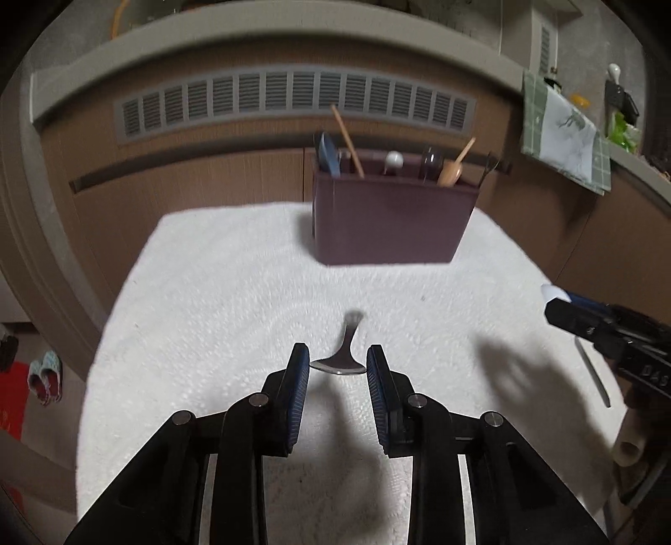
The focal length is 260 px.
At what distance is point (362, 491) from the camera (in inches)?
4.79

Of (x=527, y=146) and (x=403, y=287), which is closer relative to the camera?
(x=403, y=287)

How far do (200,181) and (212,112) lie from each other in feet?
0.36

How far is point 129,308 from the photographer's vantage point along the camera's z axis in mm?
205

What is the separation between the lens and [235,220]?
13.46 inches

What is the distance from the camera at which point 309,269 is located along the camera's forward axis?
27.6 centimetres

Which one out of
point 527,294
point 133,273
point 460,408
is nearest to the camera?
point 460,408

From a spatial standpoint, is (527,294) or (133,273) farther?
(527,294)

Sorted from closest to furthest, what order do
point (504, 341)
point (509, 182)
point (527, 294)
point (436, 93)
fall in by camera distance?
point (504, 341) < point (527, 294) < point (436, 93) < point (509, 182)

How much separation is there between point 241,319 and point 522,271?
37.5 cm

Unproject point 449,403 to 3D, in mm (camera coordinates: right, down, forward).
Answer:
(87, 93, 170)

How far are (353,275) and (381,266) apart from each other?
0.04 m

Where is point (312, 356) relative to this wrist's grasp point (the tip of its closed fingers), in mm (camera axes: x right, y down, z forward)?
(-19, 22, 67)

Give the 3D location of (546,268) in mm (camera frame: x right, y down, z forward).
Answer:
(744, -53, 689)

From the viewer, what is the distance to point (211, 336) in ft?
0.66

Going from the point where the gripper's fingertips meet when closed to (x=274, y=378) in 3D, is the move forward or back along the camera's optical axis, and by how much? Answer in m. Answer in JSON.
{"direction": "back", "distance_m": 0.039}

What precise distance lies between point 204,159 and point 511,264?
48.1 cm

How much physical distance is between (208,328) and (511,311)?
32.0 cm

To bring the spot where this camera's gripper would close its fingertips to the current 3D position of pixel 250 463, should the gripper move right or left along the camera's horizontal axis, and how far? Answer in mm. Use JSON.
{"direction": "left", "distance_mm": 20}

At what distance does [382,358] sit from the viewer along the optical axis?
11.1cm

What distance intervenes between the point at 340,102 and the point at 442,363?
0.35m

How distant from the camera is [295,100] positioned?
0.29m

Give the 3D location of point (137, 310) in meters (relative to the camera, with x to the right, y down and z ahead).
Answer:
(-0.204, 0.028, 0.206)

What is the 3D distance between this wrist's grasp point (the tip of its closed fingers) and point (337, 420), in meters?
0.07

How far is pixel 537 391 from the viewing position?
17.3 cm

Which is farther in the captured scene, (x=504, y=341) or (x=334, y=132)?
(x=334, y=132)

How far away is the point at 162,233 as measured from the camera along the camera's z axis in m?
0.31
